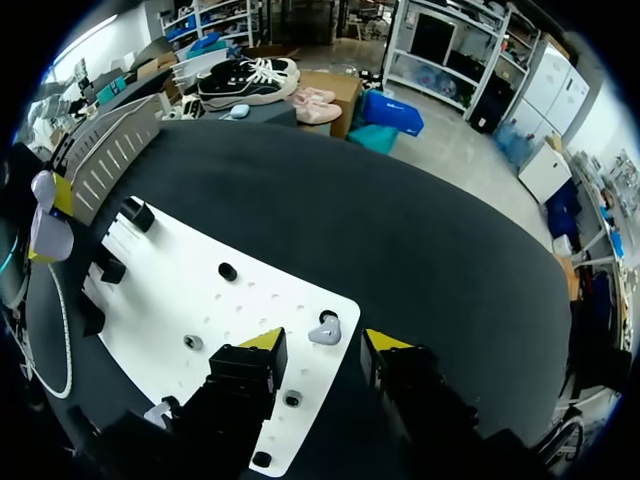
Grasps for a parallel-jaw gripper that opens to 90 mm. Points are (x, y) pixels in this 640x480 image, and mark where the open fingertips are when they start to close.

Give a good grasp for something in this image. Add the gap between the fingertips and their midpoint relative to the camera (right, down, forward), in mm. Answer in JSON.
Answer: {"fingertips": [[306, 314], [344, 355]], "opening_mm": 37, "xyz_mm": [0, 54, 128]}

